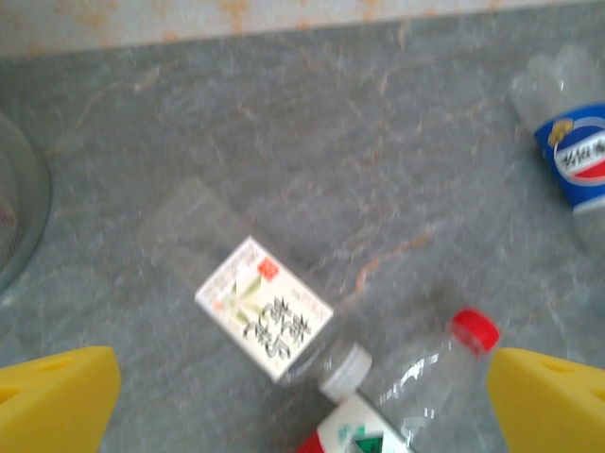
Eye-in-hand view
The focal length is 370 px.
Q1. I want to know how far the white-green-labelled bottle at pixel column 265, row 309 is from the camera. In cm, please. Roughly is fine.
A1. 25 centimetres

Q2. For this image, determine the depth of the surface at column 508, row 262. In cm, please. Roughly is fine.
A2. 32 centimetres

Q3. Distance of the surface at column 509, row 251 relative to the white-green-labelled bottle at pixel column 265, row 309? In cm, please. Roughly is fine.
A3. 22 centimetres

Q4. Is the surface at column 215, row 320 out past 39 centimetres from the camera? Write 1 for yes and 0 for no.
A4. 0

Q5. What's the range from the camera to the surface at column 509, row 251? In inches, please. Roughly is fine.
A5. 13 inches

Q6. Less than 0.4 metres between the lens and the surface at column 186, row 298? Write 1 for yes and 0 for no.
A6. 1

